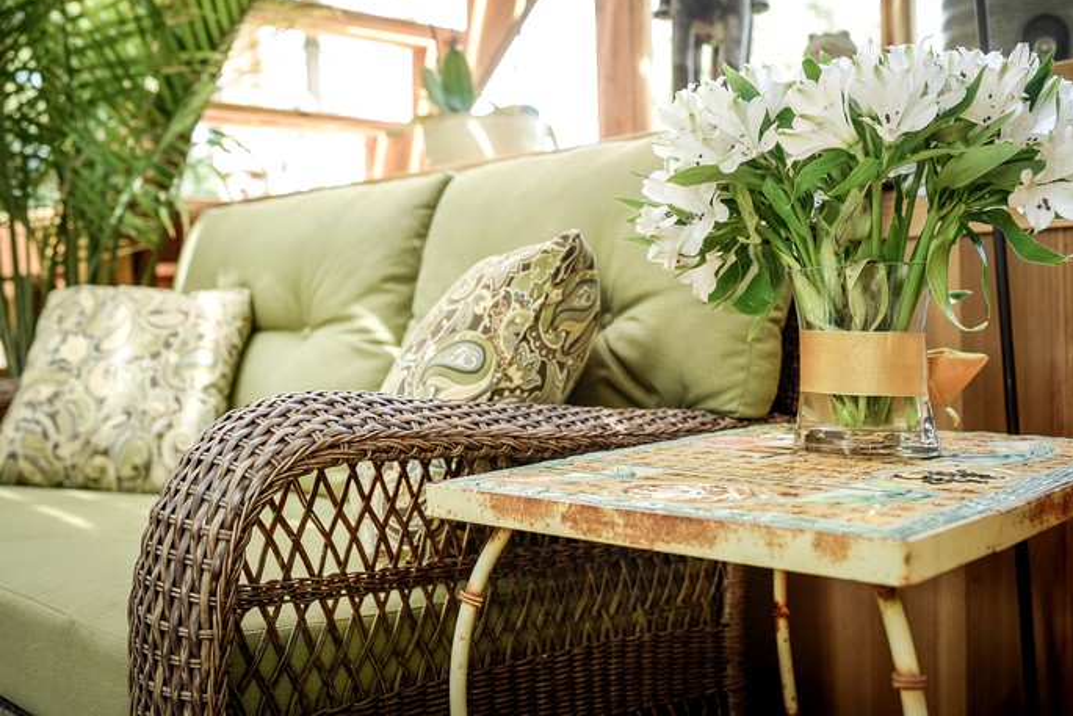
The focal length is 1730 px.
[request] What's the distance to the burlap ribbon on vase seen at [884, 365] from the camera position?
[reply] The estimated depth of the burlap ribbon on vase seen at [884, 365] from the camera is 4.9 feet.
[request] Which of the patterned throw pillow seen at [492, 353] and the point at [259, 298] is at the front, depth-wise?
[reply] The patterned throw pillow seen at [492, 353] and the point at [259, 298] differ in depth, and the closer of them is the patterned throw pillow seen at [492, 353].
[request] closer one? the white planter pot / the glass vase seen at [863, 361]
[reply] Between the white planter pot and the glass vase seen at [863, 361], the lens is nearest to the glass vase.
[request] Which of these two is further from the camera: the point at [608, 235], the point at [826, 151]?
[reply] Of the point at [608, 235] and the point at [826, 151], the more remote from the camera is the point at [608, 235].
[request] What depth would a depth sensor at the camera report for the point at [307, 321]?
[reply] In this image, the depth of the point at [307, 321] is roughly 8.2 feet.
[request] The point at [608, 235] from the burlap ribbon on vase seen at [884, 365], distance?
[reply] Going straight from the point at [608, 235] to the burlap ribbon on vase seen at [884, 365] covers 2.0 feet.
